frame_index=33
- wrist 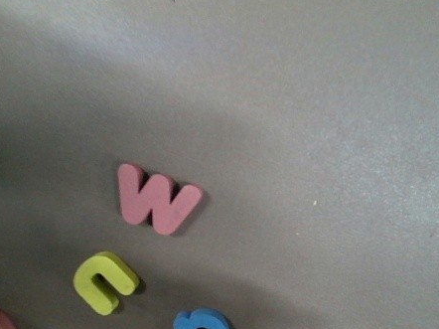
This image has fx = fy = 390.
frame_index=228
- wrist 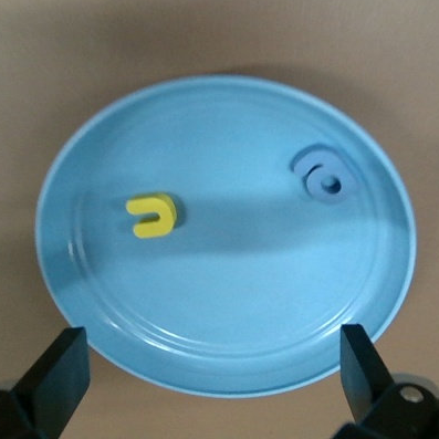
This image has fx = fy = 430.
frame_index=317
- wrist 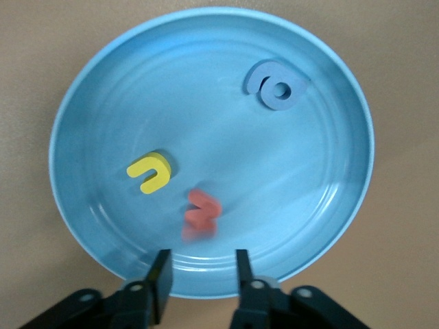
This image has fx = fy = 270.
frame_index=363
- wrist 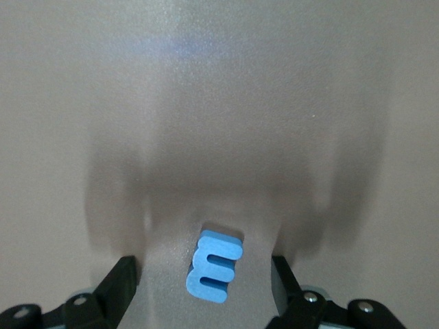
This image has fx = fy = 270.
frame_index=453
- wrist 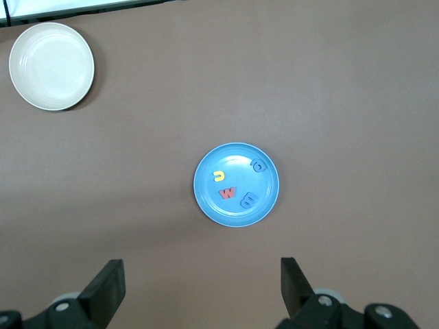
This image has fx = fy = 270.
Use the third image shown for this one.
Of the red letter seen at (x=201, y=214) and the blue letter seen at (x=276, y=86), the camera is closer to the blue letter.
